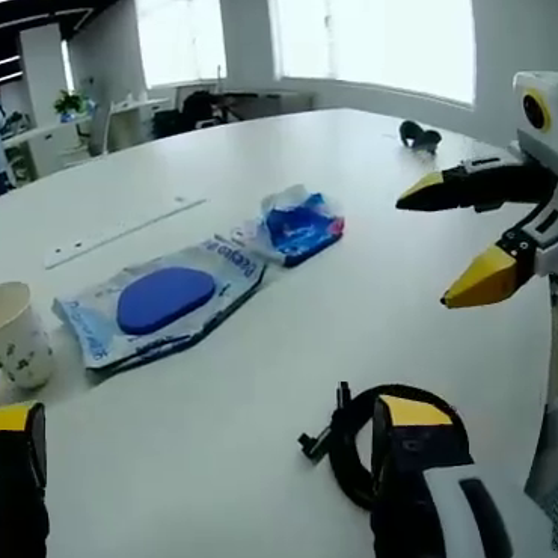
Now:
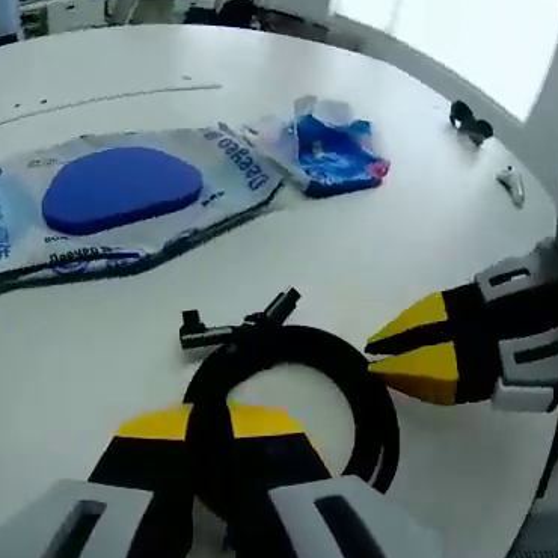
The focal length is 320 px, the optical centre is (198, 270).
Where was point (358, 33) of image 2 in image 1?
[307, 89]
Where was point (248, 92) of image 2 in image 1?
[228, 197]
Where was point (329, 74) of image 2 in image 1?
[291, 146]
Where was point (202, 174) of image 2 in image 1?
[213, 276]
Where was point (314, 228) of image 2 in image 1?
[296, 288]
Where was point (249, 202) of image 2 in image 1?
[248, 285]
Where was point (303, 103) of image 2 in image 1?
[267, 201]
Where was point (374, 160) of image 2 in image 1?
[332, 220]
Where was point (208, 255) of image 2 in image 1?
[232, 325]
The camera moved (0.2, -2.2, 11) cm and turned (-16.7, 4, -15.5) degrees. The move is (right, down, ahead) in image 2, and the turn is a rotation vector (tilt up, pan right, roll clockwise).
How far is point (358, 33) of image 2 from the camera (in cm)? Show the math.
In image 1: (307, 89)
Lens distortion: too large to triangulate
Depth by eye: about 171.6 cm
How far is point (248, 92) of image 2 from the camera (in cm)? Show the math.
In image 1: (228, 197)
Lens distortion: too large to triangulate
Depth by eye: about 38.3 cm
